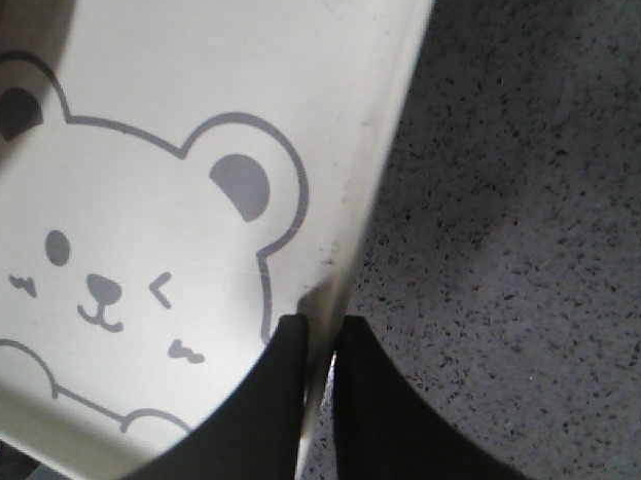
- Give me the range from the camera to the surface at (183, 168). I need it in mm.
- Approx. 127mm
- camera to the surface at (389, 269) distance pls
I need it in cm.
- Approx. 22cm
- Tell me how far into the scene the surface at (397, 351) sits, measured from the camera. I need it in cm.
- Approx. 22cm
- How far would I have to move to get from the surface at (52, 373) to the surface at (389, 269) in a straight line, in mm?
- Approx. 128mm
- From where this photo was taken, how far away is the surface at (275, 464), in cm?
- Approx. 6cm
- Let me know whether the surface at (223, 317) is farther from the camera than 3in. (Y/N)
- Y
